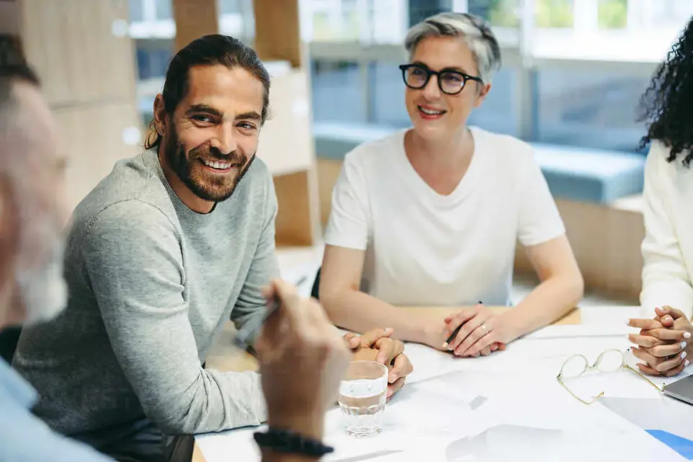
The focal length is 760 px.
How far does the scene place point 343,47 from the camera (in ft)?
16.3

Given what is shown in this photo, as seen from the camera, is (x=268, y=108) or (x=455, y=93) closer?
(x=268, y=108)

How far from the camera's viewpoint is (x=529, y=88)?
165 inches

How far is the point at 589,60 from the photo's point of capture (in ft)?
12.4

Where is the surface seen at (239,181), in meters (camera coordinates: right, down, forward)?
(-0.19, -0.09, 1.37)

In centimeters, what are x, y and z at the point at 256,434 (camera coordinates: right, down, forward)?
(-10, 22, 81)

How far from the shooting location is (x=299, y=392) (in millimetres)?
793

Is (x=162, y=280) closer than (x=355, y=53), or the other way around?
(x=162, y=280)

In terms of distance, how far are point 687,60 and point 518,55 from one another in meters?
2.27

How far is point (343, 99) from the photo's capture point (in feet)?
17.7

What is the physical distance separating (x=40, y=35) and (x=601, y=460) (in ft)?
7.76

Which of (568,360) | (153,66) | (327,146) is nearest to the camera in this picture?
(568,360)

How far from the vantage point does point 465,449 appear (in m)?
1.13

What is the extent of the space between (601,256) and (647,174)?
5.48ft

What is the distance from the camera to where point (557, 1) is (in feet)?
12.9

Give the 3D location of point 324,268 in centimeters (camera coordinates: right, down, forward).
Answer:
(-5, 9, 183)

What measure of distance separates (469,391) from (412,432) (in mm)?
169

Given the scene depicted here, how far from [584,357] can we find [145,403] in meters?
0.79

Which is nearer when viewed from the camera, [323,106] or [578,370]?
[578,370]

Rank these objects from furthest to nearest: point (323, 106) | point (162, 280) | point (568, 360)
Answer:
point (323, 106), point (568, 360), point (162, 280)

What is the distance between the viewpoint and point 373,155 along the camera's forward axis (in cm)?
195

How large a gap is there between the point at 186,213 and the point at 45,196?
2.16ft

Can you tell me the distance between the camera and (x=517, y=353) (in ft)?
4.86
